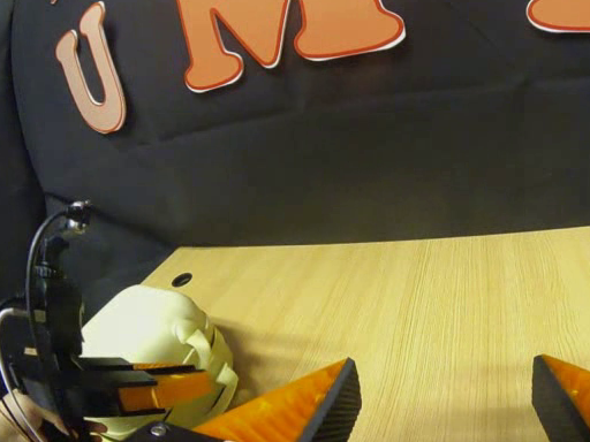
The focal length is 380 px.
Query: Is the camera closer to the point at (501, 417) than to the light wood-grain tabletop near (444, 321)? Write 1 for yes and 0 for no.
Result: 1
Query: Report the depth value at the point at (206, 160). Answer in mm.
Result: 662 mm.
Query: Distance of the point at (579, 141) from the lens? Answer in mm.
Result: 401 mm.
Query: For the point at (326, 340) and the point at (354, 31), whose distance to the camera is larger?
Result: The point at (326, 340).
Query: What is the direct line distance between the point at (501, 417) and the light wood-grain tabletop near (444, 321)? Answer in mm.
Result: 183 mm.
